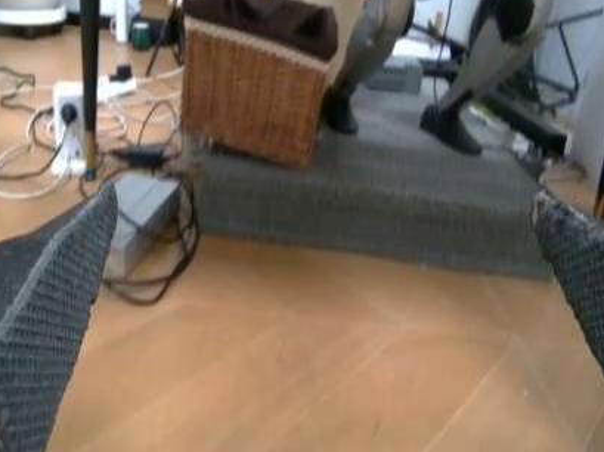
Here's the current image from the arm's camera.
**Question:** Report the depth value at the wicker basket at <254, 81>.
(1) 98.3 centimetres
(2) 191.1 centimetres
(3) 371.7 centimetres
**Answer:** 1

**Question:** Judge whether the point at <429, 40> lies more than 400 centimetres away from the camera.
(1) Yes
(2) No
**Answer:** 2

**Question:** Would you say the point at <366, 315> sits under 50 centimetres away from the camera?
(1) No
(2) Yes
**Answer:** 1

